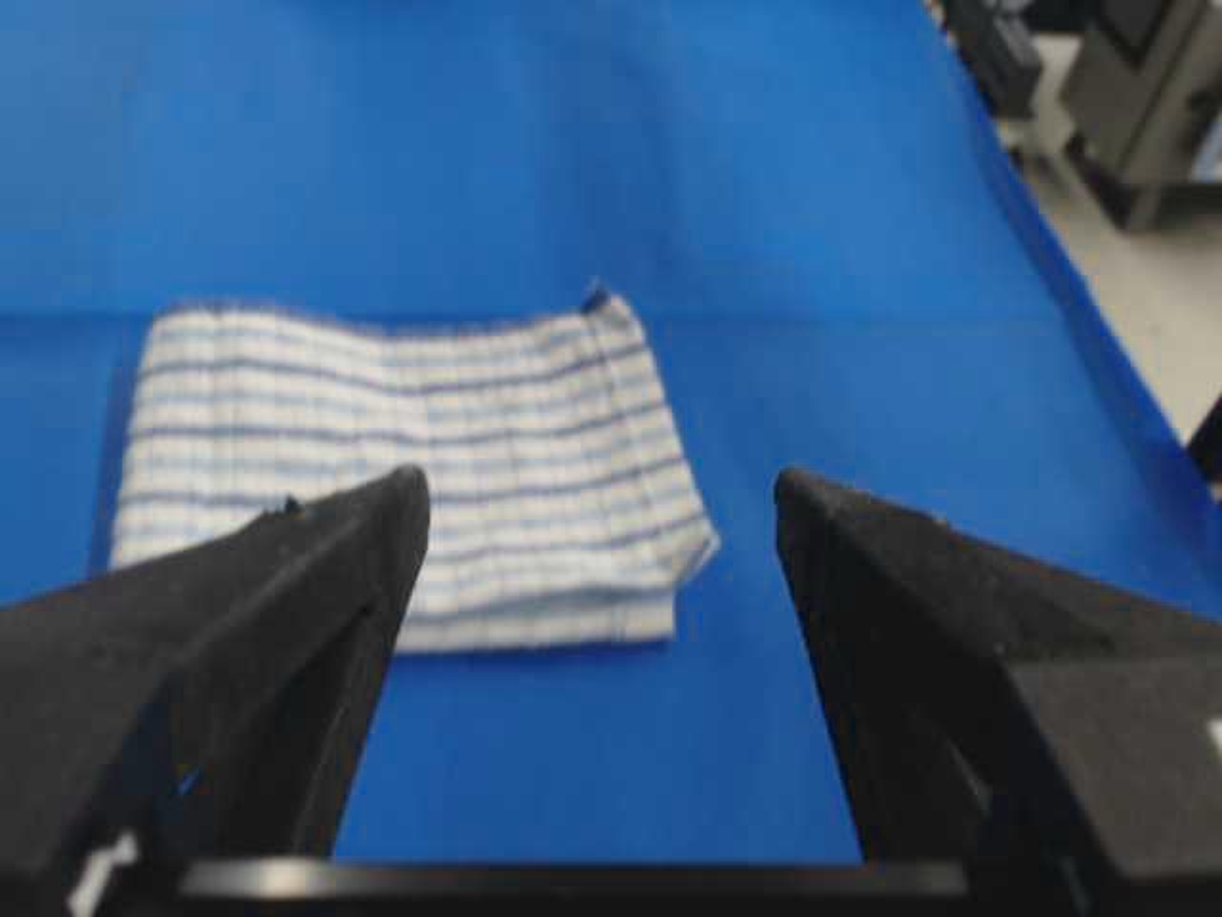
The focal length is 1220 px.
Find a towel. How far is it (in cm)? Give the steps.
Pixel: (569, 526)
Endpoints: (123, 480), (688, 469)
Size in pixels = √((688 − 123)² + (480 − 469)²) = 565 px
Physical size ≈ 18.9 cm
Depth = focal length × physical size / size in pixels = 1220 × 18.9 / 565 = 40.8 cm
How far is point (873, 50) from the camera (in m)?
0.652
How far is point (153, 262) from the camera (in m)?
0.479
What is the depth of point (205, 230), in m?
0.495
